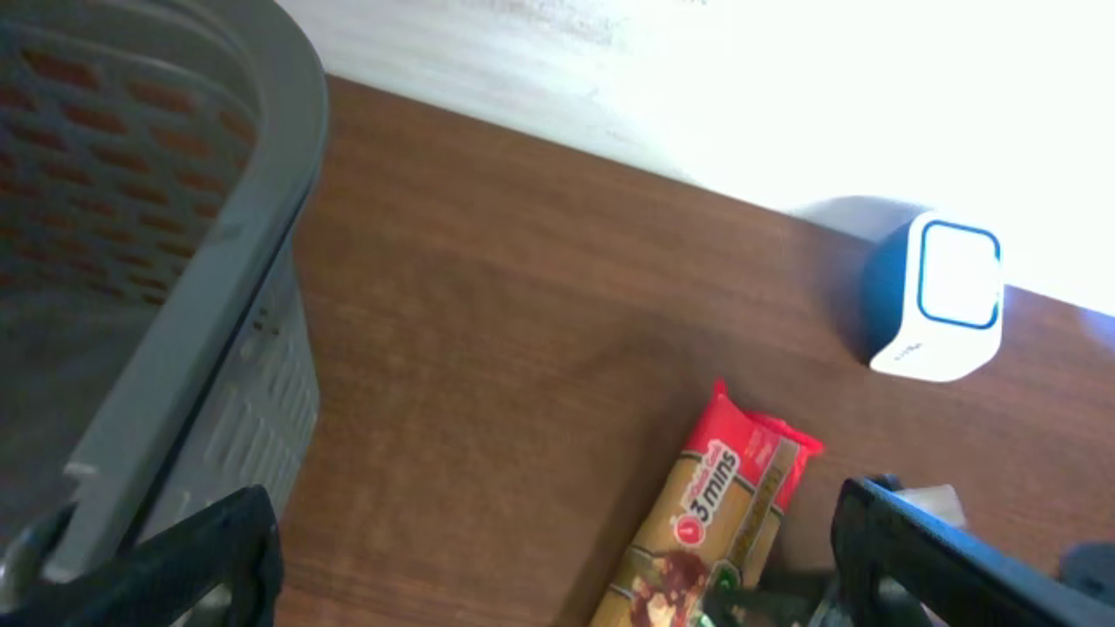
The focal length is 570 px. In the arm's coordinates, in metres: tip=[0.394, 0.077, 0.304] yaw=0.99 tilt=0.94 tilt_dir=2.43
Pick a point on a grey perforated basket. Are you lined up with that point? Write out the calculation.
Grey perforated basket: at (164, 110)
Where the gripper would land if lowered vertically: (474, 582)
Offset right in the image ≈ -0.148 m
Offset up in the image ≈ 0.165 m
Image right, in the arm's axes = (cos(yaw), sin(yaw)) = (cos(0.99), sin(0.99)) = (0.549, 0.836)
Image up, in the arm's axes = (-sin(yaw), cos(yaw)) = (-0.836, 0.549)
Move = offset right × image right + offset up × image up = -0.148 × (0.549, 0.836) + 0.165 × (-0.836, 0.549) = (-0.219, -0.033) m
Goal = tip + move = (0.394, 0.077) + (-0.219, -0.033) = (0.175, 0.044) m
Distance to move = √((-0.219)² + (-0.033)²) = 0.221 m
Lined up (within 0.02 m)? 0.221 ≥ 0.02, so no
